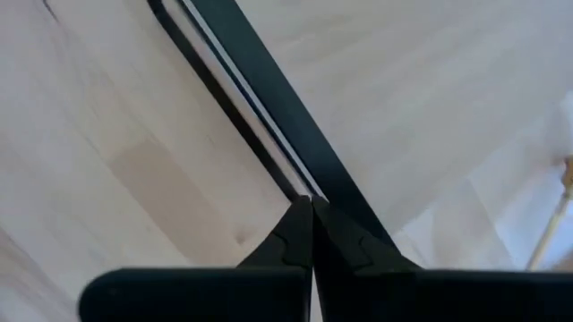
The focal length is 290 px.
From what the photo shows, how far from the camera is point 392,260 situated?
0.061 meters

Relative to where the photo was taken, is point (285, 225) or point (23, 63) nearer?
point (285, 225)

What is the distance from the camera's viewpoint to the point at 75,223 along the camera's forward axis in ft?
0.793

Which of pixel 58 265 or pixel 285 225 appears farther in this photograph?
pixel 58 265

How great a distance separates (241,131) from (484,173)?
0.268 metres

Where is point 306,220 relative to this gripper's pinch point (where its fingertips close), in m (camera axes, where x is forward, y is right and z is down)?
(-0.026, -0.005, -0.001)

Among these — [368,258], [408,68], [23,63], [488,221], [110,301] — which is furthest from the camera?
[488,221]

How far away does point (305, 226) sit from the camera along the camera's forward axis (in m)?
0.079

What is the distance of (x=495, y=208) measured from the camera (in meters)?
0.324

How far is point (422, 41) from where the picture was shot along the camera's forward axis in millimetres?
291

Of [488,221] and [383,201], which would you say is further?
[488,221]

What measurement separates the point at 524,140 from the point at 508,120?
3.2 cm

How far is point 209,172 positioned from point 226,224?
0.051 meters

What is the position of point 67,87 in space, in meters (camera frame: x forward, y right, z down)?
(0.232, -0.176, -0.059)

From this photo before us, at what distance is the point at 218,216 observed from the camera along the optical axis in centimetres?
26.5

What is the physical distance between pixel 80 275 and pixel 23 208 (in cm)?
7.1

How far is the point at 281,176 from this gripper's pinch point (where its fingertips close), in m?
0.165

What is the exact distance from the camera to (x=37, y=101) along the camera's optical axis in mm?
228

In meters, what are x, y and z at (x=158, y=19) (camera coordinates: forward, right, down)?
(0.240, -0.106, -0.117)

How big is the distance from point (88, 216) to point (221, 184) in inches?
4.46

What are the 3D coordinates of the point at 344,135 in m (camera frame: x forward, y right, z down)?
(0.283, 0.057, -0.024)

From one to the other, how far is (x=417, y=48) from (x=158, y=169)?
274 mm

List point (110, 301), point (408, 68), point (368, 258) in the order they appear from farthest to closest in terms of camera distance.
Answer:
1. point (408, 68)
2. point (368, 258)
3. point (110, 301)

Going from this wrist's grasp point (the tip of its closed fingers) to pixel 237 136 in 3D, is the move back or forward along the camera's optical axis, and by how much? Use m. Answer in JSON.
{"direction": "forward", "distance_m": 0.153}

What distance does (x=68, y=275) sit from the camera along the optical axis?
244 millimetres

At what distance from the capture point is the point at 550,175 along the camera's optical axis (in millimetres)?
335

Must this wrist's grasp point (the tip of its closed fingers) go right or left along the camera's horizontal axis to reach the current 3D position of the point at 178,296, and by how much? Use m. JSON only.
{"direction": "left", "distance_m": 0.023}
